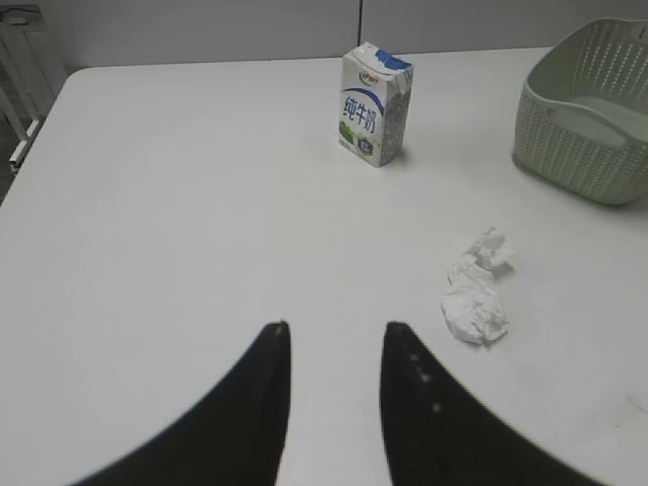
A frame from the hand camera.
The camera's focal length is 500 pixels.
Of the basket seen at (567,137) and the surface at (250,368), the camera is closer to the surface at (250,368).
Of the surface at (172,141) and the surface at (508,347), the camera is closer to the surface at (508,347).
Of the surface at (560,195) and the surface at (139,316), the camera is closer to the surface at (139,316).
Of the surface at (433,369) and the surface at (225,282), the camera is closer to the surface at (433,369).
